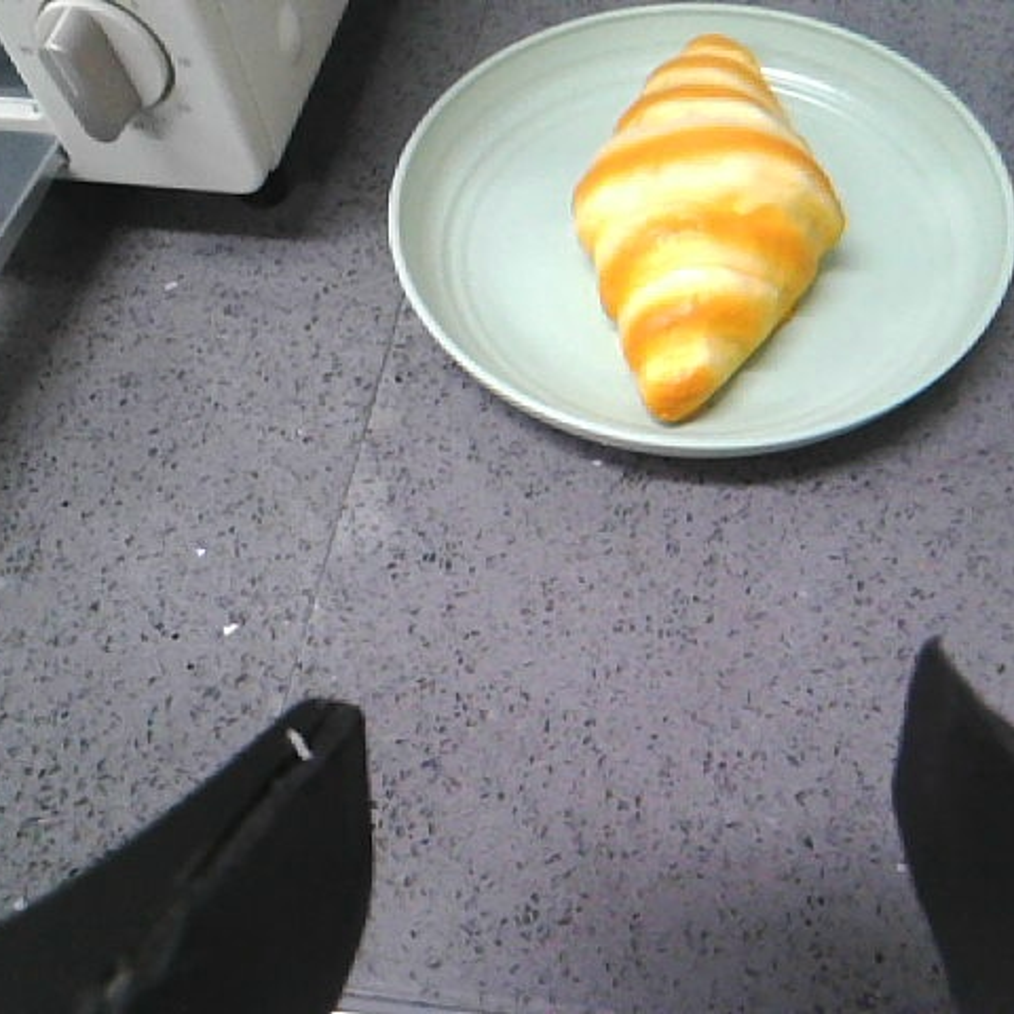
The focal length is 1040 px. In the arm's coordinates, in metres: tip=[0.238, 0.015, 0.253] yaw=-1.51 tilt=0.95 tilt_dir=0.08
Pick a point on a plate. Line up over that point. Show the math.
Plate: at (493, 265)
Where the gripper would land: (653, 978)
Error right in the image ≈ -0.045 m
Error up in the image ≈ 0.216 m
Image right, in the arm's axes = (cos(yaw), sin(yaw)) = (cos(-1.51), sin(-1.51)) = (0.061, -0.998)
Image up, in the arm's axes = (-sin(yaw), cos(yaw)) = (0.998, 0.061)
Move = error right × image right + error up × image up = -0.045 × (0.061, -0.998) + 0.216 × (0.998, 0.061) = (0.213, 0.058) m
Target = tip + move = (0.238, 0.015) + (0.213, 0.058) = (0.451, 0.073) m
Length of the move = √(0.213² + 0.058²) = 0.221 m
Lined up to begin with (within 0.02 m)? 0.221 ≥ 0.02, so no
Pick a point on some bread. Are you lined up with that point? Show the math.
Bread: at (708, 212)
Where the gripper would land: (653, 978)
Error right in the image ≈ 0.024 m
Error up in the image ≈ 0.194 m
Image right, in the arm's axes = (cos(yaw), sin(yaw)) = (cos(-1.51), sin(-1.51)) = (0.061, -0.998)
Image up, in the arm's axes = (-sin(yaw), cos(yaw)) = (0.998, 0.061)
Move = error right × image right + error up × image up = 0.024 × (0.061, -0.998) + 0.194 × (0.998, 0.061) = (0.195, -0.012) m
Target = tip + move = (0.238, 0.015) + (0.195, -0.012) = (0.433, 0.003) m
Length of the move = √(0.195² + (-0.012)²) = 0.195 m
Lined up (within 0.02 m)? 0.195 ≥ 0.02, so no
